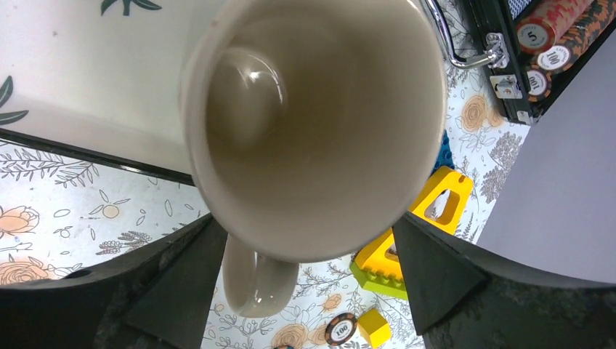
What depth does the camera see point column 87, row 155 at in millimeters?
Answer:
176 millimeters.
ok so point column 91, row 63 and point column 272, row 302, which one is further away from the camera in this shot
Answer:
Point column 91, row 63.
does point column 170, row 255 exceed 69 millimeters in distance from the camera
Answer:
Yes.
